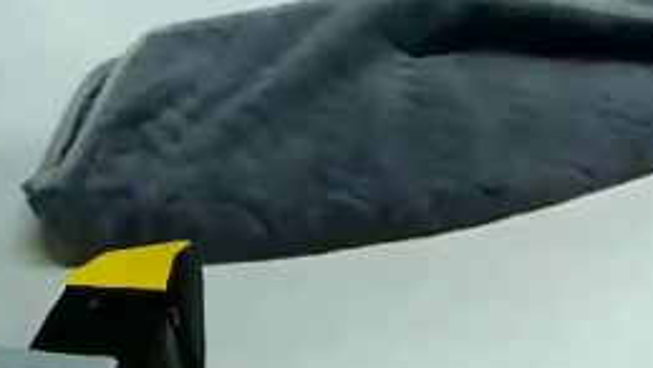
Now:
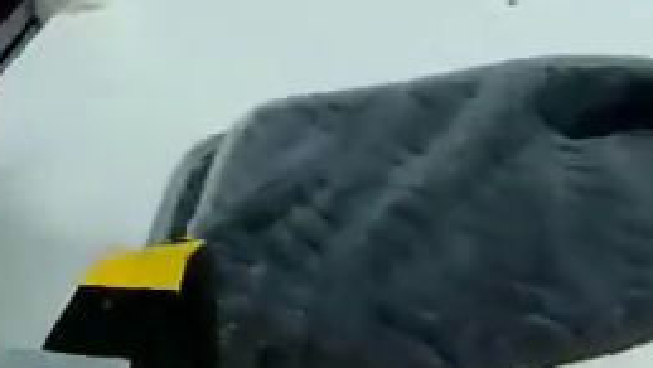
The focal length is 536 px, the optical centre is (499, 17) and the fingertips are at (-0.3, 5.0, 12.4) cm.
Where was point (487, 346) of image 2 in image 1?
[303, 220]
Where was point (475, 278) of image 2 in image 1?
[302, 166]
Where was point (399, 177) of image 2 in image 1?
[253, 83]
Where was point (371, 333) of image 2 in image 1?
[208, 206]
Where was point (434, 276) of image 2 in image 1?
[268, 163]
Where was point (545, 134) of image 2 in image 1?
[390, 53]
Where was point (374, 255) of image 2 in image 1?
[220, 145]
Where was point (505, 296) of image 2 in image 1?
[324, 179]
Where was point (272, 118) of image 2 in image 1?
[158, 40]
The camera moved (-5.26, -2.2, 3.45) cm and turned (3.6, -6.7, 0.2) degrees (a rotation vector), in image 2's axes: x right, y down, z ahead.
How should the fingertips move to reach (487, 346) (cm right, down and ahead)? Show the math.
Match in image 1: (303, 220)
Lens distortion: too large to triangulate
Depth: about 16.4 cm
Right of the camera: about -0.4 cm
Down from the camera: about 11.6 cm
Offset = (right, down, depth) - fingertips = (-0.4, 11.6, 16.4) - (-0.3, 5.0, 12.4) = (-0.1, 6.6, 4.0) cm
Would the fingertips close on that exact spot? no
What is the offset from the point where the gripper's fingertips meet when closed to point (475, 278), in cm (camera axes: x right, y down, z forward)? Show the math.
Match in image 1: (302, 166)
Lens distortion: too large to triangulate
Depth: about 19.3 cm
Right of the camera: about -1.0 cm
Down from the camera: about 10.3 cm
Offset = (right, down, depth) - fingertips = (-1.0, 10.3, 19.3) - (-0.3, 5.0, 12.4) = (-0.7, 5.3, 6.9) cm
Would the fingertips close on that exact spot? no
